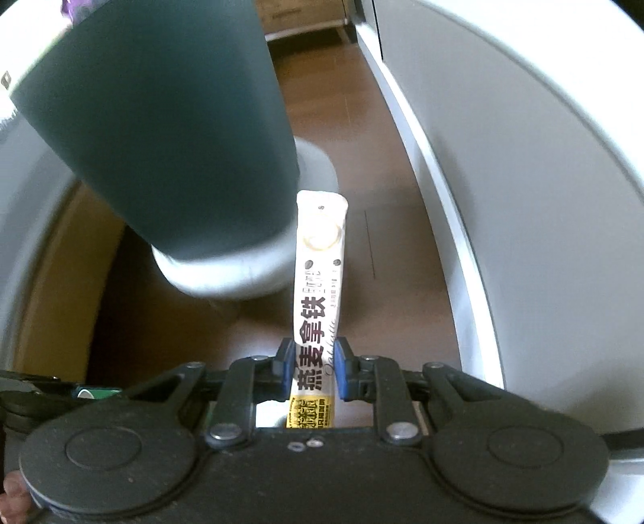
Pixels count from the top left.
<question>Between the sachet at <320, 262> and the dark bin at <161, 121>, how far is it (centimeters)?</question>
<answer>roughly 17.2 centimeters</answer>
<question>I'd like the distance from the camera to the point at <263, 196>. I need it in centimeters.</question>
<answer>roughly 27.8 centimeters</answer>
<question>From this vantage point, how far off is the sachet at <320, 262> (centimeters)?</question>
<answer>roughly 11.9 centimeters</answer>
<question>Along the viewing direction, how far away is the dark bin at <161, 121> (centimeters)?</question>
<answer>roughly 17.9 centimeters</answer>
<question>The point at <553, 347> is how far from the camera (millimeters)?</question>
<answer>roughly 165 millimeters</answer>
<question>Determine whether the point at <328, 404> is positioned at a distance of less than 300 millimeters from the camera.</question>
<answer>yes</answer>
